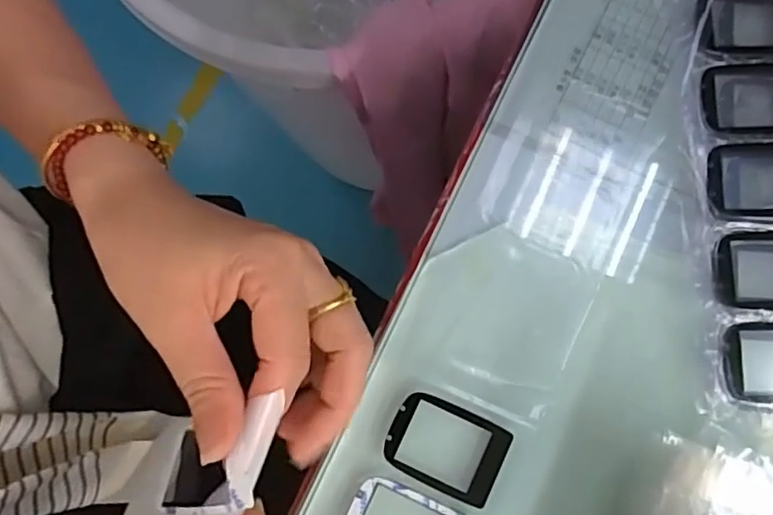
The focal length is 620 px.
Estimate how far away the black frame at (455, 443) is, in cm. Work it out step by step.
Edge pixels: (391, 424), (499, 471)
True size ≈ 5.2 cm
Apparent size = √((499 − 391)² + (471 − 424)²) = 118 px
Depth = focal length × true size / apparent size = 620 × 5.2 / 118 = 27.3 cm
